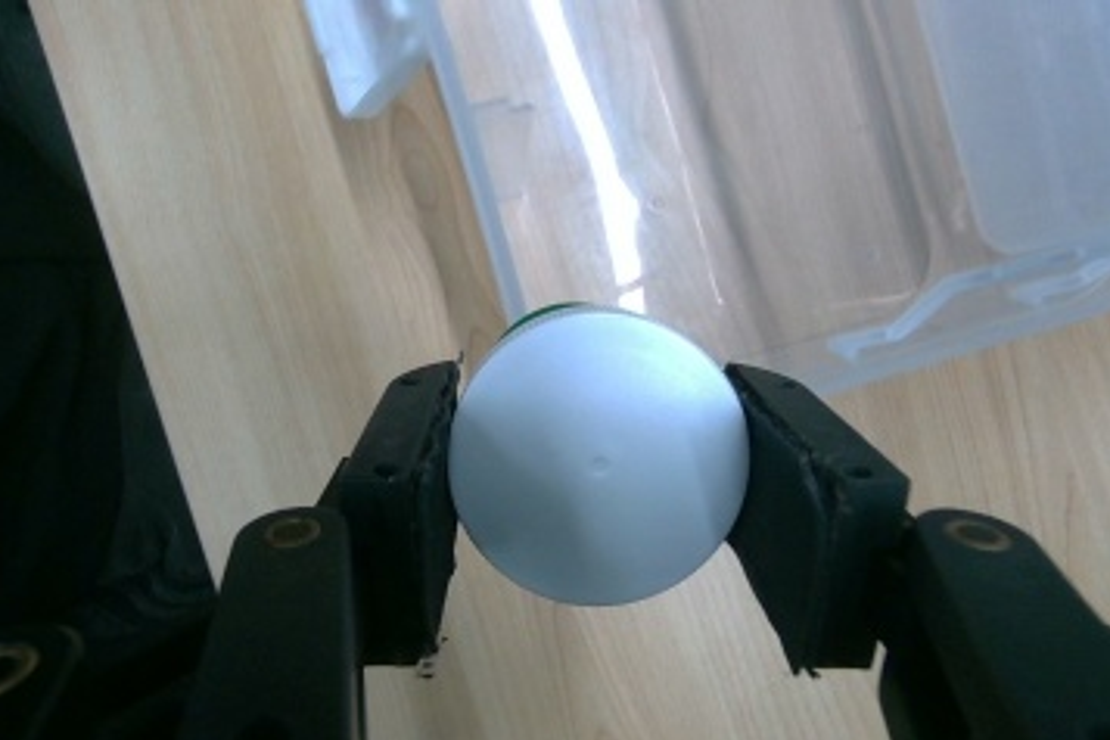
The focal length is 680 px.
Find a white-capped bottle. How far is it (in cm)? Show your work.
Pixel: (595, 452)
Opposite edges: (598, 309), (598, 604)
Size in pixels = 604 − 309 = 295 px
True size ≈ 3.9 cm
Depth = focal length × true size ÷ size in pixels = 680 × 3.9 ÷ 295 = 9.0 cm
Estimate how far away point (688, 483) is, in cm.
8.8
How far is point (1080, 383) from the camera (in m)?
0.287
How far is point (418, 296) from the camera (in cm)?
27.9
